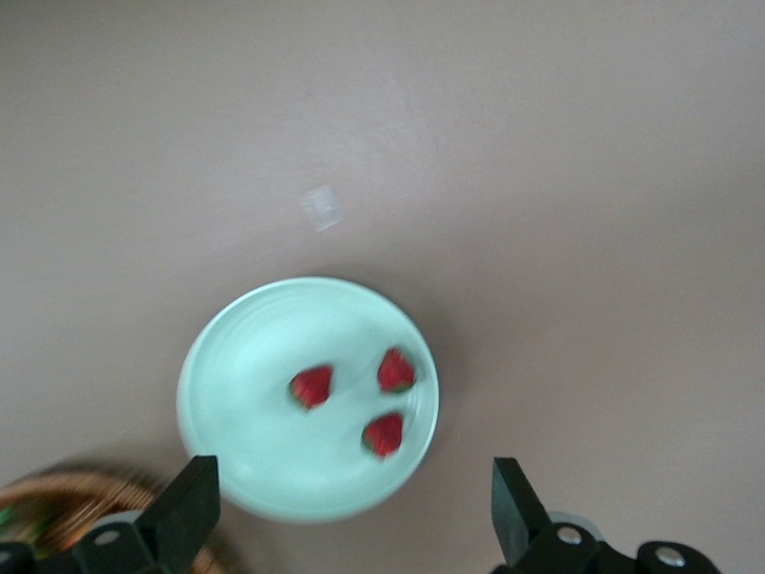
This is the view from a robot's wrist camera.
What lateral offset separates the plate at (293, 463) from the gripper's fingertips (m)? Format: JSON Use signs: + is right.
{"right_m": -0.067}
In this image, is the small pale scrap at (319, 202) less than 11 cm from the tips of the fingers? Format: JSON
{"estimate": false}
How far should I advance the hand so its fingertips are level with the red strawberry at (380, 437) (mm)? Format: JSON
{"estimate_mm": 196}
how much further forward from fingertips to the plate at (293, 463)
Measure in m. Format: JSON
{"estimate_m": 0.211}
